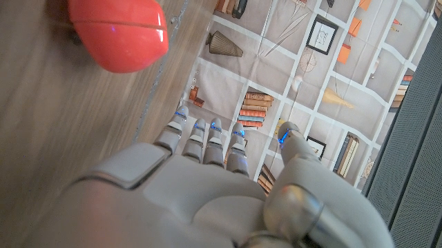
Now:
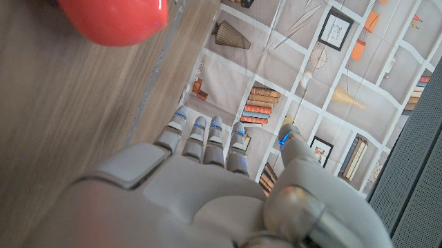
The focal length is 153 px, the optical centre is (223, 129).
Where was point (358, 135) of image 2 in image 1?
[349, 133]
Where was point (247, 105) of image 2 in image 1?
[242, 109]
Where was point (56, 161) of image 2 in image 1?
[72, 171]
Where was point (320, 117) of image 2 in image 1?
[311, 118]
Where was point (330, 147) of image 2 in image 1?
[323, 146]
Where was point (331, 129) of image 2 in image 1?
[323, 129]
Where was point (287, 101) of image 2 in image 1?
[280, 104]
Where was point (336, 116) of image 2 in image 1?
[327, 116]
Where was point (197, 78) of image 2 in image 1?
[193, 86]
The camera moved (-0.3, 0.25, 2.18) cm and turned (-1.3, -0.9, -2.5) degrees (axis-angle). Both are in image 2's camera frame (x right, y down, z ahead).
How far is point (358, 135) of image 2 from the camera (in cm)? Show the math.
In image 1: (349, 133)
Lens distortion: small
Without the rotation = (349, 133) rotated by (1.3, 0.9, 2.5) degrees = (353, 135)
Shift in x = 353 - 358 = -5 px, too small to triangulate
Depth ~ 60.1 cm
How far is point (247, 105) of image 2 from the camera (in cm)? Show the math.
In image 1: (242, 109)
Lens distortion: small
Without the rotation = (242, 109) rotated by (1.3, 0.9, 2.5) degrees = (245, 106)
Shift in x = 245 - 247 = -2 px, too small to triangulate
Depth ~ 54.5 cm
